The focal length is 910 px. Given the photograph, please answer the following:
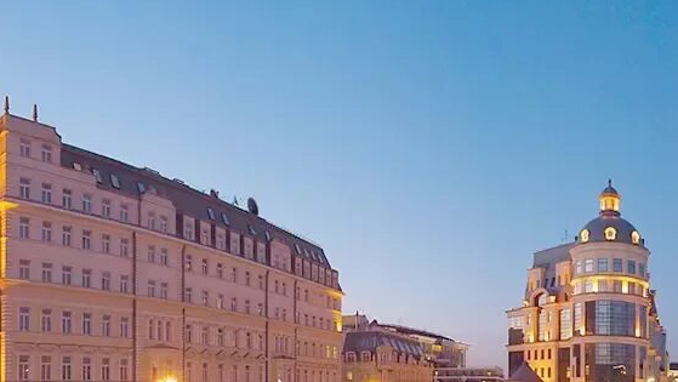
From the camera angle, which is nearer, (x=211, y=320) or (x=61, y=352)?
(x=61, y=352)

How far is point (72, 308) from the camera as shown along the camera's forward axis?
6184 cm

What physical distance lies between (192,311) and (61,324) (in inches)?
609

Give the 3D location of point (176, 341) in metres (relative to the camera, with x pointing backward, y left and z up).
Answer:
(-72.66, 13.33, -12.32)

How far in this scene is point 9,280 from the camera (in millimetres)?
56631

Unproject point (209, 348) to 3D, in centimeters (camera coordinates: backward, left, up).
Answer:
(-7732, 1131, -1371)

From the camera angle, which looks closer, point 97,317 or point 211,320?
point 97,317

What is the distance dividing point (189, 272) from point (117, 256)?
9677 mm

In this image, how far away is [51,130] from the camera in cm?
6169

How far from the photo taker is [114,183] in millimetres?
69118

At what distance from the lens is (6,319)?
5657cm

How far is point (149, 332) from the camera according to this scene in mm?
69432

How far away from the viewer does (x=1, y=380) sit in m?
55.9

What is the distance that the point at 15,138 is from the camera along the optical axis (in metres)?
59.1

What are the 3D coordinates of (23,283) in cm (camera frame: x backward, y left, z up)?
(-5726, 2061, -601)

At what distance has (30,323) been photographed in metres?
58.2

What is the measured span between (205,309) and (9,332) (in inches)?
878

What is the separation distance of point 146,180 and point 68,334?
17.3 meters

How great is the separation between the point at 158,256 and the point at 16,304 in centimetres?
1556

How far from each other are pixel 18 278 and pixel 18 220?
12.7 feet
